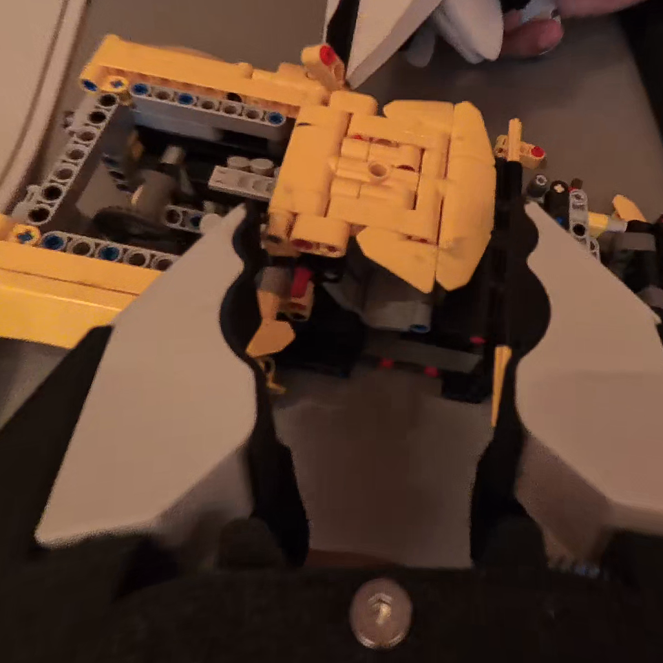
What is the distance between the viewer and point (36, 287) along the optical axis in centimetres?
15.0

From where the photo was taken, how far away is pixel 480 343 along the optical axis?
16.3 centimetres

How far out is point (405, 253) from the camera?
0.449 feet

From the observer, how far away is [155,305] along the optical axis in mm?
99

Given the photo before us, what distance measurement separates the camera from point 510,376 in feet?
0.266

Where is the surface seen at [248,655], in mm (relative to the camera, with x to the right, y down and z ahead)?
(-7, 28, 53)

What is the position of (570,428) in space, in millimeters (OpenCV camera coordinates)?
(34, 13, 71)

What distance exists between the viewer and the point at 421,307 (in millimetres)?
158

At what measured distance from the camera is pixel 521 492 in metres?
0.075

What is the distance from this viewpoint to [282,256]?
5.88 inches

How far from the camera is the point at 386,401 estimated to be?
190mm

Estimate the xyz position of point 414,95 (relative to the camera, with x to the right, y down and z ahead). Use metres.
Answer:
(0.043, -0.119, 0.243)
